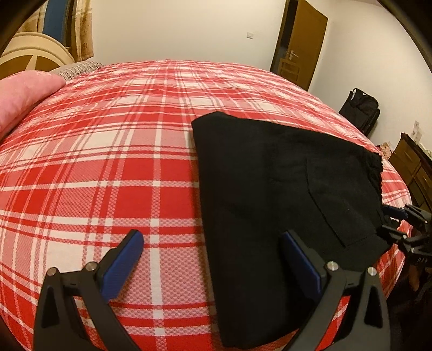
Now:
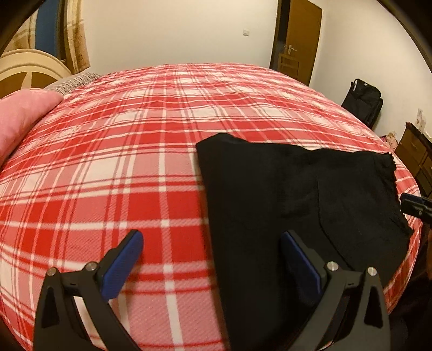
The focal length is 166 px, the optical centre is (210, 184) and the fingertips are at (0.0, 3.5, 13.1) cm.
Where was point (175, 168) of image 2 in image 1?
[170, 141]
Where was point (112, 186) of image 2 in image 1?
[110, 152]
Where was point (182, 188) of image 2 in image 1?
[175, 157]
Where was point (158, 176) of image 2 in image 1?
[154, 146]
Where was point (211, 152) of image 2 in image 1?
[205, 125]
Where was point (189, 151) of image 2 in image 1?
[184, 130]
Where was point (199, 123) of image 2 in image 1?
[196, 109]
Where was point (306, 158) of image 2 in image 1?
[297, 138]
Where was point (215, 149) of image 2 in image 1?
[209, 122]
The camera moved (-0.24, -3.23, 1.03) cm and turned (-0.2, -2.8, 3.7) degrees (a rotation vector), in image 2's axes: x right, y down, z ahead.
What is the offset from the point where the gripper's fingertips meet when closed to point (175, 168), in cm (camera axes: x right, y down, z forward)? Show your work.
Match in image 1: (170, 141)
Lens distortion: small
With the camera's turn undone = (170, 141) rotated by (0.2, 2.8, -3.7) degrees = (176, 143)
Disparity in y = 143 - 168 = -25 px
Pixels from centre = 143 - 184 = -41 px
Depth = (focal length * move down - pixels from centre * move ahead) / disparity = (166 * (-3.23) - (-41) * 1.03) / (-25) = (-536.18 - (-42.23)) / (-25) = -493.95 / (-25) = 19.8 cm
Right of the camera: about -4.3 cm
Down from the camera: about -2.0 cm
Offset = (right, down, depth) - fingertips = (-4.3, -2.0, 19.8) - (0.0, 3.5, 13.1) = (-4.3, -5.5, 6.7) cm
Is that point where the fingertips would close? no
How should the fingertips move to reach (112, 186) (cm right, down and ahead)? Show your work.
Match in image 1: (110, 152)
Lens distortion: too large to triangulate
Estimated depth: about 16.0 cm
Right of the camera: about -10.9 cm
Down from the camera: about 0.3 cm
Offset = (right, down, depth) - fingertips = (-10.9, 0.3, 16.0) - (0.0, 3.5, 13.1) = (-10.9, -3.2, 2.9) cm
Is that point where the fingertips would close? no
